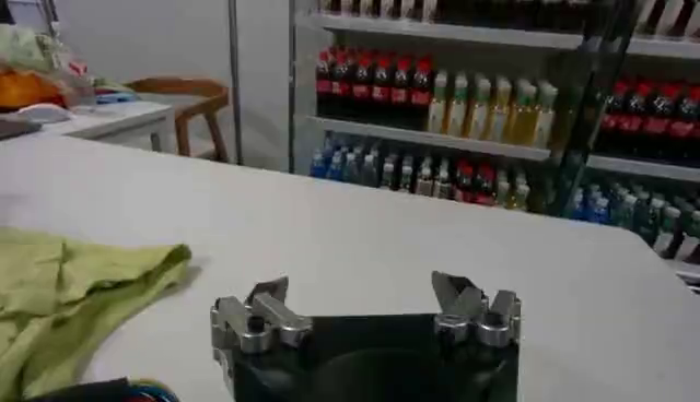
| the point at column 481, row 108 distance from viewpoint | 1252 mm. |
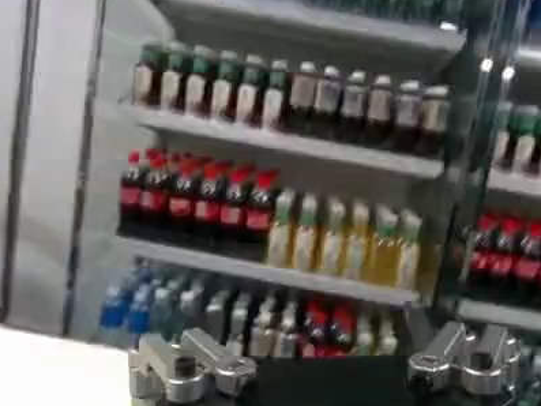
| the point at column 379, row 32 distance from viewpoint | 1195 mm. |
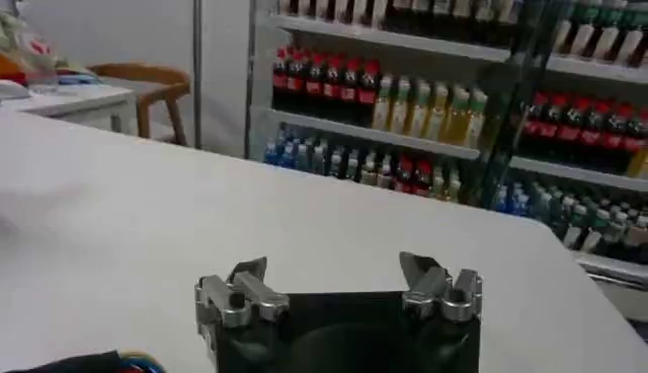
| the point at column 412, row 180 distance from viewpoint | 1401 mm. |
